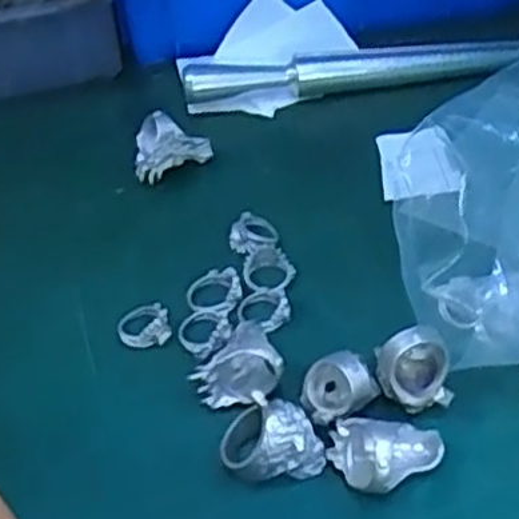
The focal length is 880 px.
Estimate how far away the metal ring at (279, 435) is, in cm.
31.3
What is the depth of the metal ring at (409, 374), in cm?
32.9
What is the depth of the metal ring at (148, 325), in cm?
36.8
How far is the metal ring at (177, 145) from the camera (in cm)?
42.8
